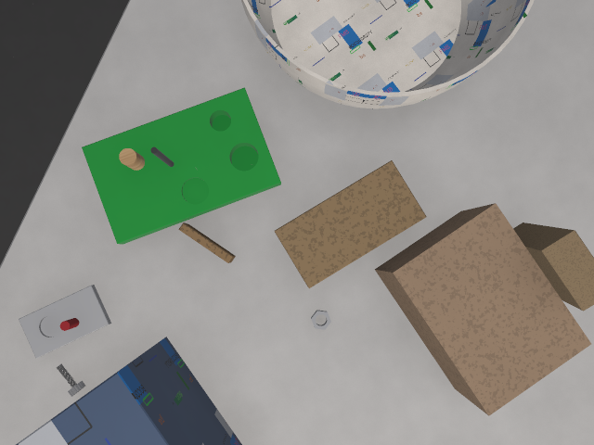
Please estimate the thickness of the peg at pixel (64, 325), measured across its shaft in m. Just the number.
0.008
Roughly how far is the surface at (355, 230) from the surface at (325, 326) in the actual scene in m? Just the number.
0.093
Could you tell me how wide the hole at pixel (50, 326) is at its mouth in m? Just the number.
0.019
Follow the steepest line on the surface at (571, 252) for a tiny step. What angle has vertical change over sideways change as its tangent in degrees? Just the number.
10
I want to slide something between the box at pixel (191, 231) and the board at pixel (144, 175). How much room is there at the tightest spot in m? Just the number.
0.004
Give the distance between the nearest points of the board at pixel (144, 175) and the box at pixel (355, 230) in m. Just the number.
0.035
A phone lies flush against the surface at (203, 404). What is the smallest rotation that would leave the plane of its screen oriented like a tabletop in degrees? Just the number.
90
